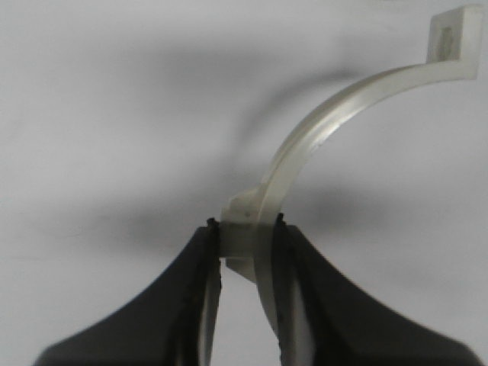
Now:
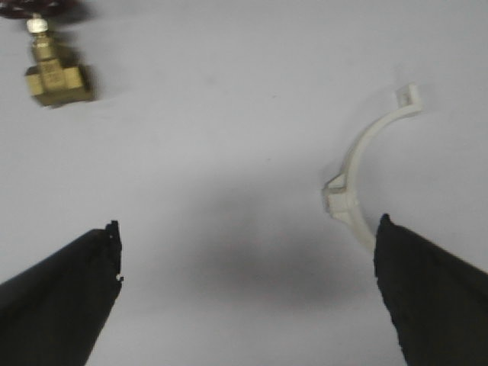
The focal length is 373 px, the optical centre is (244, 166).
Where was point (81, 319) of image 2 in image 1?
on the gripper
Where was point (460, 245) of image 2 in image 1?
out of view
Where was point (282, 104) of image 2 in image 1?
out of view
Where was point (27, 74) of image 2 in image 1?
out of view
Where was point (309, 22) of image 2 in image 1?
out of view
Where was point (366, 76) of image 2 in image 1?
out of view
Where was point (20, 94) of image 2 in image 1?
out of view
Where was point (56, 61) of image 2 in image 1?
out of view
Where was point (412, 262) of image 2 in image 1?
on the gripper
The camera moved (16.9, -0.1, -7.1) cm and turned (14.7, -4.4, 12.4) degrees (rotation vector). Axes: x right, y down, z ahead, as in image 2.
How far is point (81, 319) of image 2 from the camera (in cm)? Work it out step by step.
In image 1: it moves with the camera, so can't triangulate
Depth ≈ 8.4 cm
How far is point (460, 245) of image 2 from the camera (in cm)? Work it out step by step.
In image 1: out of view, so can't triangulate
Depth ≈ 27.2 cm
